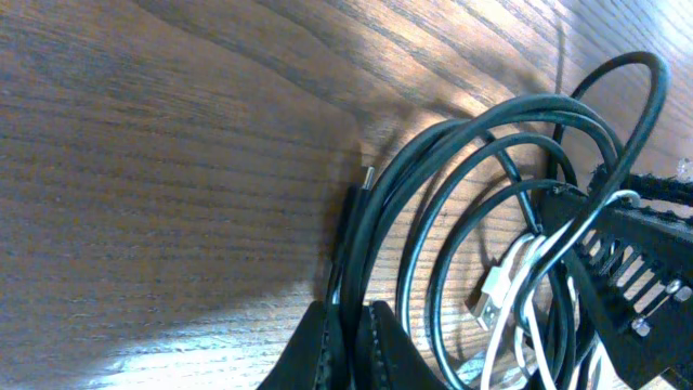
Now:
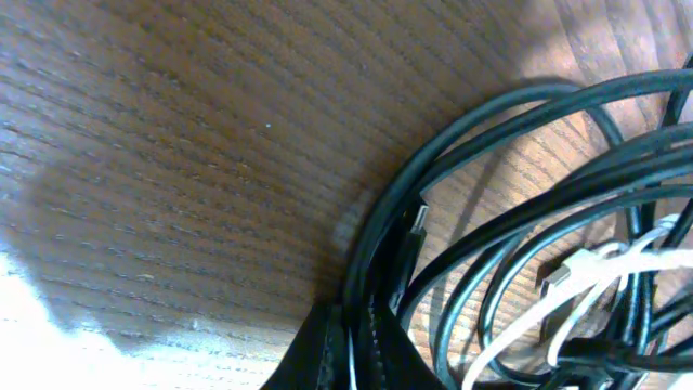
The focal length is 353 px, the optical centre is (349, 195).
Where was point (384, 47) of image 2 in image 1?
[77, 173]
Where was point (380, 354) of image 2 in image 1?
on the gripper
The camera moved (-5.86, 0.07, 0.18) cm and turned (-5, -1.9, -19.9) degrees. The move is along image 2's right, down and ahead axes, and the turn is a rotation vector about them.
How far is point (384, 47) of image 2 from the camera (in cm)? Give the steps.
Match in image 1: (77, 173)
Lens distortion: small
Corrected for the turn = (77, 173) rotated by (5, 1.9, 19.9) degrees = (118, 54)
Shift in x = 118 - 384 = -266 px
Pixels from centre = 118 - 349 = -231 px
Depth = (focal length × move right - pixels from centre × move ahead) / shift = (353 × (-5.86) - (-231) × 0.18) / (-266) = (-2068.58 - (-41.58)) / (-266) = -2027 / (-266) = 7.6 cm
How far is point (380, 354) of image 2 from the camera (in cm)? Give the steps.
Match in image 1: it moves with the camera, so can't triangulate
Estimated depth ≈ 6.3 cm
